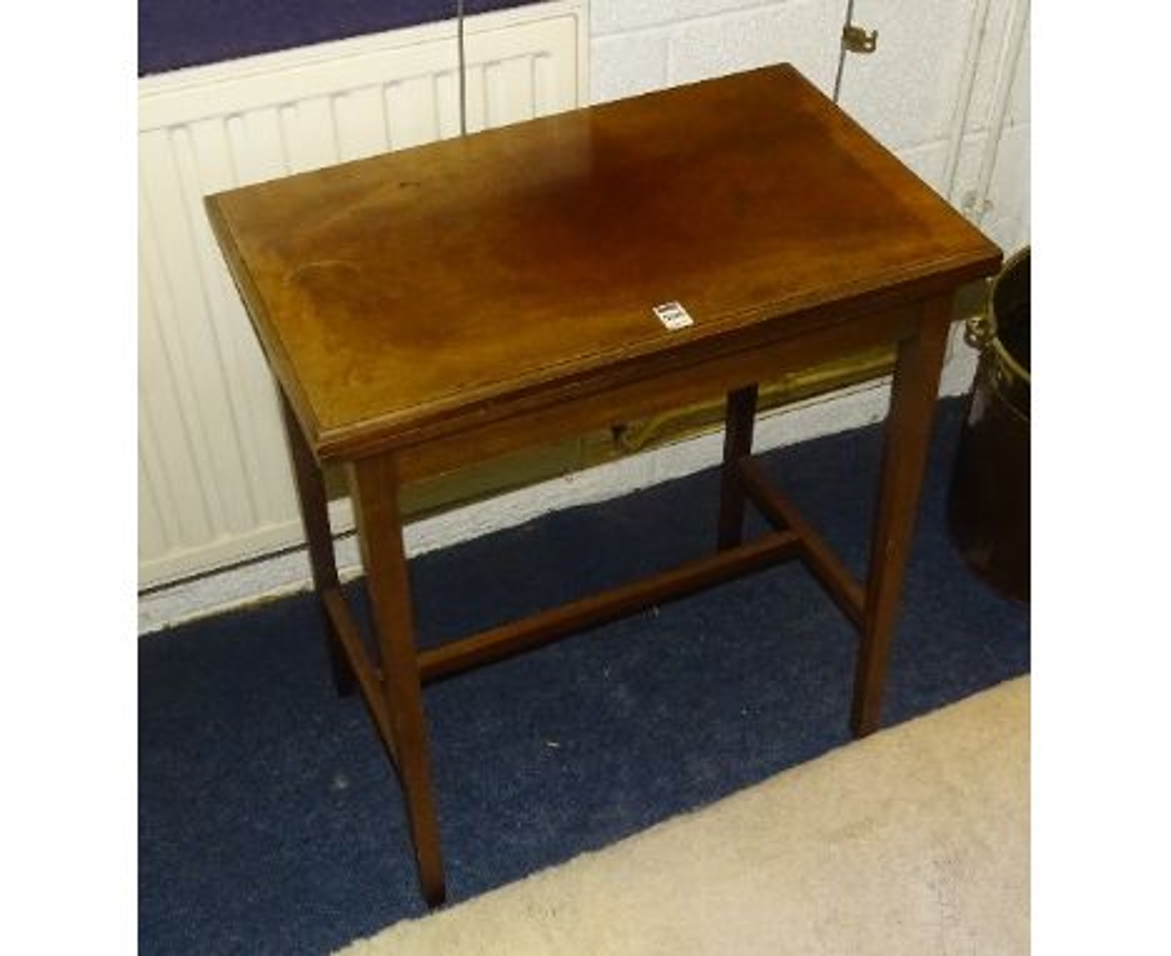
Grasp planning: width of the wooden table near 584,336?
The wooden table near 584,336 is roughly 0.65 m across.
Say how far the wooden table near 584,336 is from the table apron near 649,394.
The wooden table near 584,336 and the table apron near 649,394 are 0.09 m apart.
